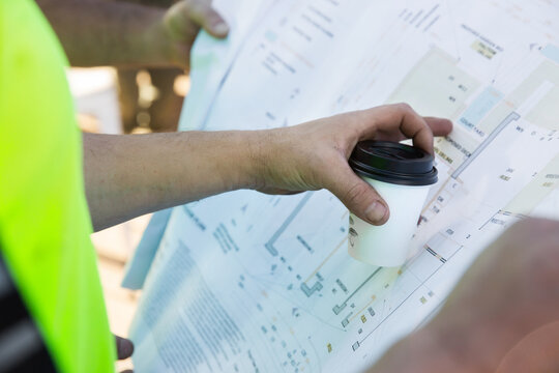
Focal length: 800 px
What's the camera depth reading for the disposable coffee cup at pixel <398, 193>? Answer in a sentence.
Answer: The camera is 76.6 centimeters from the disposable coffee cup at pixel <398, 193>.
Give the depth of the black plastic lid relative to the camera. Answer in a sentence.
Answer: I'd estimate 75.4 centimeters.
need distance the disposable coffee cup at pixel <398, 193> to the surface at <516, 244>
Tell me briefly.
Answer: Looks like 22.3 centimeters.
please estimate depth for the surface at <402, 250>
Tell me briefly.
Answer: About 79.6 centimeters from the camera.
How far apart are the surface at <266, 226> and the black plastic lid at pixel <393, 163> in real space, point to point? Tell me briefly.
Answer: Straight line: 26.4 centimeters.
Which has the lower depth value, the surface at <306, 112> or the surface at <516, 244>? Answer in a sentence.
Answer: The surface at <516, 244> is nearer.
